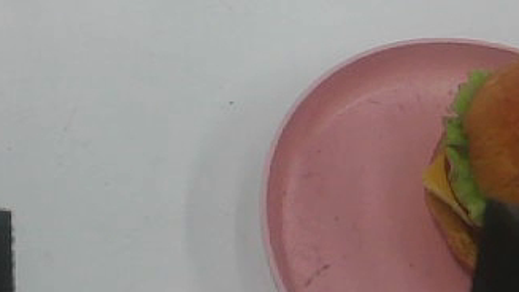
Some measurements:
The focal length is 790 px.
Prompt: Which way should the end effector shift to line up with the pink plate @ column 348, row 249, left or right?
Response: right

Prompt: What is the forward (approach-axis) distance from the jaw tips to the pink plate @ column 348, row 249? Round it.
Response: 22 cm

